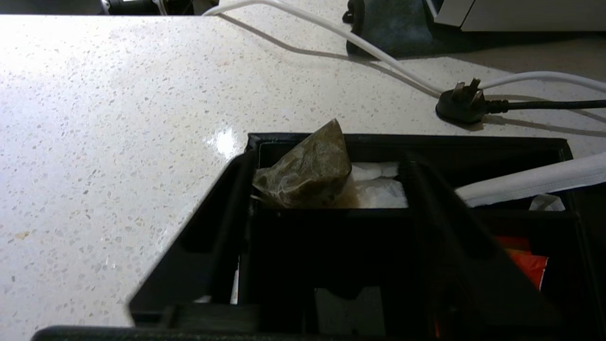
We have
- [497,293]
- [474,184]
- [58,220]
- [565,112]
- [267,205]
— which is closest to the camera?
[497,293]

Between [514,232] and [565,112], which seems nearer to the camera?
[514,232]

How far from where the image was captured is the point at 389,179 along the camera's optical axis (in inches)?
6.35

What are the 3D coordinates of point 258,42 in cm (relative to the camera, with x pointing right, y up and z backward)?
(-4.9, 13.3, -31.8)

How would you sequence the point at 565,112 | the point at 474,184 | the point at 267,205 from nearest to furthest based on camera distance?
the point at 267,205
the point at 474,184
the point at 565,112

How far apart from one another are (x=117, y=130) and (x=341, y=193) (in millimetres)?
210

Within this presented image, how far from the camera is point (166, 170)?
0.238 meters

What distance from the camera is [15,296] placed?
191mm

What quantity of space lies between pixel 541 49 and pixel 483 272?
1.190 ft

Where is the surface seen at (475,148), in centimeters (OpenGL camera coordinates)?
(8.6, 1.1, -15.5)

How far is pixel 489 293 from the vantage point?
68mm

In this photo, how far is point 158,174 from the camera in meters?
0.236

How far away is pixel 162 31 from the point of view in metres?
0.323

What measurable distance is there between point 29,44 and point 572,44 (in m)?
0.563

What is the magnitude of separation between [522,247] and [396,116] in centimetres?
15.2

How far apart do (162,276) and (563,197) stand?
180 mm

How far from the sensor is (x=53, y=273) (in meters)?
0.198

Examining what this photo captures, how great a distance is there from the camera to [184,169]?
0.239 metres

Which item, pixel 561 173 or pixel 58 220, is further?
pixel 58 220

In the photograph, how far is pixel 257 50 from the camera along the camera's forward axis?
313 millimetres

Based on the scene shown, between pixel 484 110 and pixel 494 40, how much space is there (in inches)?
4.43

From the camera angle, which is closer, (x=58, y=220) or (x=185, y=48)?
(x=58, y=220)

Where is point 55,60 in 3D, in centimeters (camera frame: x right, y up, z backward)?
(-24.2, 10.6, -29.3)
